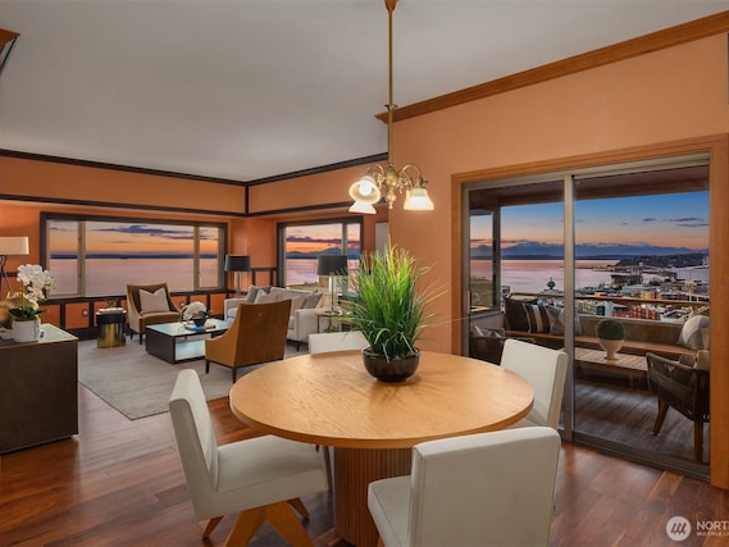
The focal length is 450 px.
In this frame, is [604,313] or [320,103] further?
[320,103]

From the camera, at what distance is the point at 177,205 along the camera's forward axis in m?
7.38

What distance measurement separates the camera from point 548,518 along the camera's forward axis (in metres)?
1.29

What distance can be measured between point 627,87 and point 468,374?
7.03 feet

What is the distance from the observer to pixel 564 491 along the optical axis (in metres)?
2.51

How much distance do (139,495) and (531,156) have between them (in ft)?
10.8

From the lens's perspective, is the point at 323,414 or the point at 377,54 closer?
the point at 323,414

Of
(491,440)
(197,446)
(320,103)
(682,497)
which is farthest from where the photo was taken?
(320,103)

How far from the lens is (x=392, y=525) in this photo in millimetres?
1442

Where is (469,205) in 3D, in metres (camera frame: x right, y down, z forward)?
(0.88, -0.57, 3.74)

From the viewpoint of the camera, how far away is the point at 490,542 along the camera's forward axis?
4.05 feet

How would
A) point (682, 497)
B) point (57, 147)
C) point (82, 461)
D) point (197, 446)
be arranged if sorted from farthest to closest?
1. point (57, 147)
2. point (82, 461)
3. point (682, 497)
4. point (197, 446)

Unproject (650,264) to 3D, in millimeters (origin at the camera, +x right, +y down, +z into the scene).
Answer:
(1907, -60, 2961)

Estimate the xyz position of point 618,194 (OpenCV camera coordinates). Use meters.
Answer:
(1.74, -0.55, 3.05)

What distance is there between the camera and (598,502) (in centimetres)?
238

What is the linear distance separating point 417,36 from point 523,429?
7.90 feet

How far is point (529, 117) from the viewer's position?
3275mm

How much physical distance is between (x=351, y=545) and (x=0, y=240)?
5.22m

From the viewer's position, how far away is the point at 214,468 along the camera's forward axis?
1.78 m

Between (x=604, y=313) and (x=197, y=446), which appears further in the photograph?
(x=604, y=313)

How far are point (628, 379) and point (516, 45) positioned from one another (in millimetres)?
2368

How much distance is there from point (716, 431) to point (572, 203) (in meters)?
1.63

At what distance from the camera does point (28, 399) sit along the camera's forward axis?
3135 millimetres
